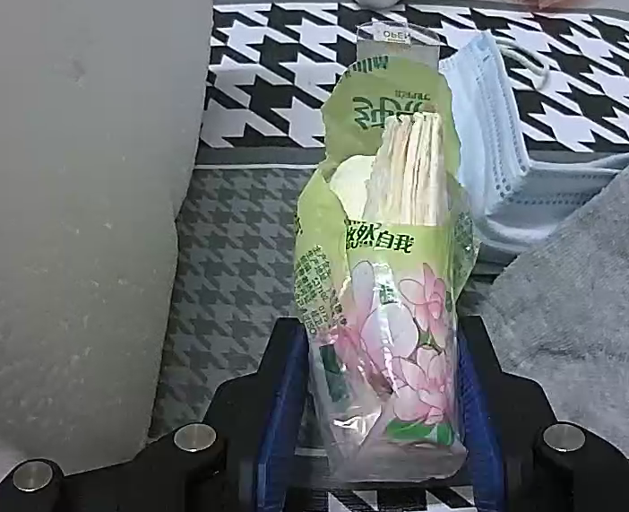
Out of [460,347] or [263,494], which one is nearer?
[263,494]

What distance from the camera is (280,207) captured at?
18.7cm

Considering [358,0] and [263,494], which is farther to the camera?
[358,0]

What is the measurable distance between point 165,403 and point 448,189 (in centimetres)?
9.6

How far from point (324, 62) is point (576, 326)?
160 mm

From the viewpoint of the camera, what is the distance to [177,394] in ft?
0.491

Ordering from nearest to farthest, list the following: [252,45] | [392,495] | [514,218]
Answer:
[392,495] → [514,218] → [252,45]

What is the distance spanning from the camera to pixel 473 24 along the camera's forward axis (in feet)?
0.846

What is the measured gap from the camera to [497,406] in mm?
86

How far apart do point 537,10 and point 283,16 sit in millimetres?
141

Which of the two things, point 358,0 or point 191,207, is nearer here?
point 191,207

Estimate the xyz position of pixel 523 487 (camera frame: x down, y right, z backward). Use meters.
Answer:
(0.034, 0.028, -0.070)

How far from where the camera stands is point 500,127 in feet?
0.541

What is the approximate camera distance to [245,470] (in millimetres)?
77

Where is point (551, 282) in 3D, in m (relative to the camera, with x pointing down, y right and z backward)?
(0.009, 0.067, -0.148)

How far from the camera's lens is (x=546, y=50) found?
244 mm

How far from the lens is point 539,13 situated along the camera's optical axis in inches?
10.46

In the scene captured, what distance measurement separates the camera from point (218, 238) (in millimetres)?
182

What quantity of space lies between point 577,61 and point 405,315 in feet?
0.668

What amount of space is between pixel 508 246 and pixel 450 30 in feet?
0.476

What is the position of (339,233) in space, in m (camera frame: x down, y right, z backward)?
(-0.005, 0.005, -0.114)

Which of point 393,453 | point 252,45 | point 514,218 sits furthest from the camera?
point 252,45

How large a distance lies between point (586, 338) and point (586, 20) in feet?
0.687
